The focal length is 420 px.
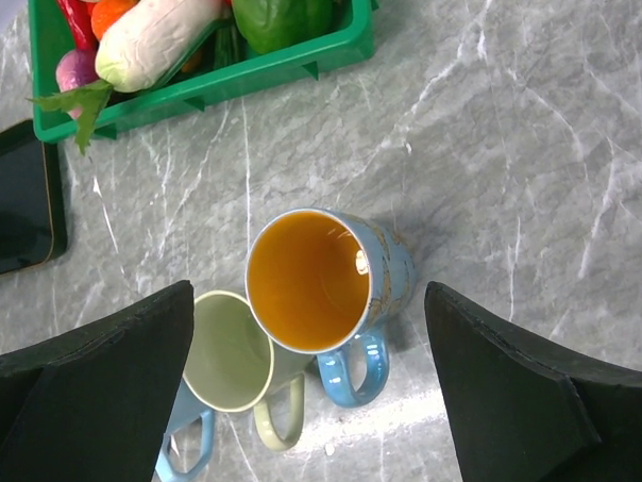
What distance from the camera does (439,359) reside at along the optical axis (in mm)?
130

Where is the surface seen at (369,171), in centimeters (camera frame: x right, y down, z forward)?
(4.1, -5.8, 35.0)

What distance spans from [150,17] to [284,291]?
24.6 cm

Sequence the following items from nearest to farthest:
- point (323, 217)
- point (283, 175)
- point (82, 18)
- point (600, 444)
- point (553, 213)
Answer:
point (600, 444)
point (323, 217)
point (553, 213)
point (283, 175)
point (82, 18)

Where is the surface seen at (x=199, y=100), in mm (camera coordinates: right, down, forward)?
(-116, -133, 396)

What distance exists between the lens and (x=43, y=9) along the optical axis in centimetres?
45.0

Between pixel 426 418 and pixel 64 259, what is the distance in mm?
453

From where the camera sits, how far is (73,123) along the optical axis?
0.413 meters

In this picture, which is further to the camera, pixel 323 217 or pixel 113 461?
pixel 323 217

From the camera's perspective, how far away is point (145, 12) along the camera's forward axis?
1.095 feet

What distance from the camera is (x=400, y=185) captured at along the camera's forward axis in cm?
33.9

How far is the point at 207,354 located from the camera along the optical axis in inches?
13.20

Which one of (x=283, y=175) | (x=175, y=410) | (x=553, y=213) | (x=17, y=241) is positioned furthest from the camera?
(x=17, y=241)

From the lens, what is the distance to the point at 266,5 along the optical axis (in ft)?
1.010

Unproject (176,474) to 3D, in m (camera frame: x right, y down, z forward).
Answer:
(-0.107, 0.172, 0.307)

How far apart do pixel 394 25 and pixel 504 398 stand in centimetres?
33.5

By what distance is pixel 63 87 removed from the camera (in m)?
0.410

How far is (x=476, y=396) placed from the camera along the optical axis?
0.098m

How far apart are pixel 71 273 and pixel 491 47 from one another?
50.7cm

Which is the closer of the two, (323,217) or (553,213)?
(323,217)

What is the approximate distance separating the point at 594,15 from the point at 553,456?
328 mm

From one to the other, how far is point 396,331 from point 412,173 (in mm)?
128
